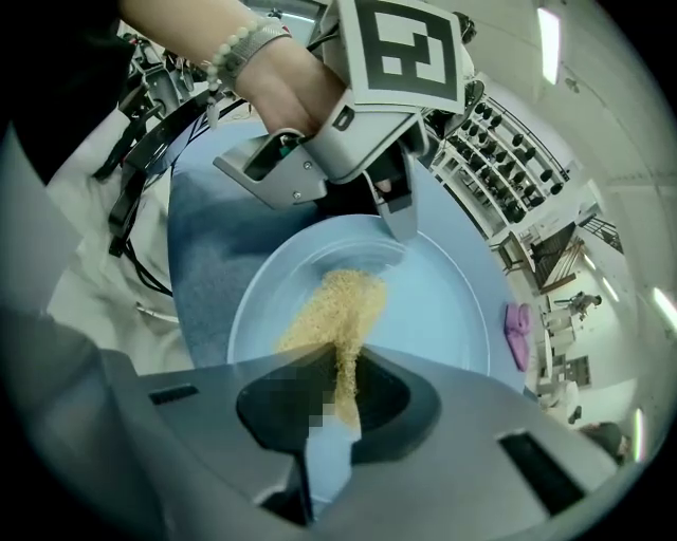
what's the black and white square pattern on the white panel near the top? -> it's a square fiducial marker, the kind used for tracking.
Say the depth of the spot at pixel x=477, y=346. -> 14.6 centimeters.
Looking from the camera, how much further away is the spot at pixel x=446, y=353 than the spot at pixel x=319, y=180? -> 5.6 centimeters.
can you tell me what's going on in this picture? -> a gripper's wide-angle camera looks down at a light blue plate with a pile of tan grainy stuff on it, while a person's hand holds another gripper with a marker on it across from it.
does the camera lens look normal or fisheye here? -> fisheye, with dark rounded corners
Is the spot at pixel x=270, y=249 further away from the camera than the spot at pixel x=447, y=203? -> No.
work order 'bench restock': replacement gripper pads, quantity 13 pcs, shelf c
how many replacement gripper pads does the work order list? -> the work order lists 13 pcs of replacement gripper pads.
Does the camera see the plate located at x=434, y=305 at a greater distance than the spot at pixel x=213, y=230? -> Yes.
